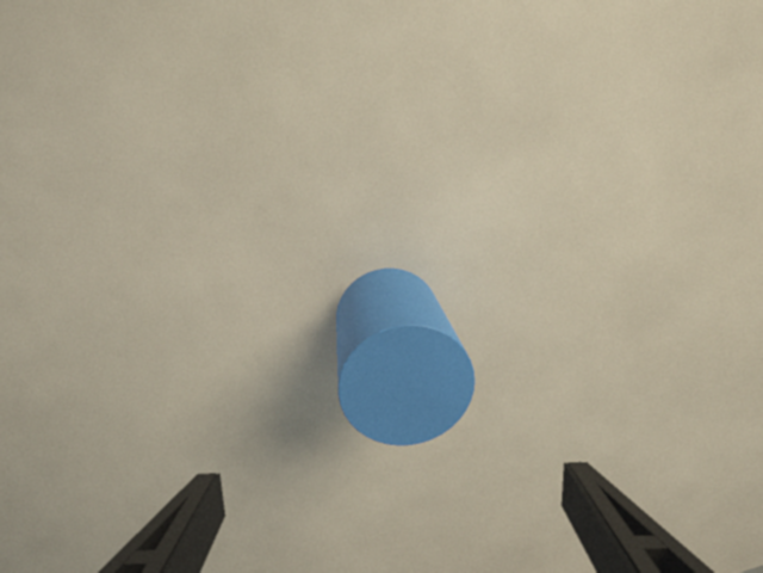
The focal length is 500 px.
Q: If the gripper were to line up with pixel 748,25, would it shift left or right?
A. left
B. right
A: B.
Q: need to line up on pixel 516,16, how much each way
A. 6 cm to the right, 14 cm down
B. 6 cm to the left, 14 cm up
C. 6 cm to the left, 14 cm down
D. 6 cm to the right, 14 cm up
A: D.
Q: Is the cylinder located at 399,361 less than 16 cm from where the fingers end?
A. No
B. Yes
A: B.
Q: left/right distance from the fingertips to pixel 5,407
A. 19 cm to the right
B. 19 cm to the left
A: B.
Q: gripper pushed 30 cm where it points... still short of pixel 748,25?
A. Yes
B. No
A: B.
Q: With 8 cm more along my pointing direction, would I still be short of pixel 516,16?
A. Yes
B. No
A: A.
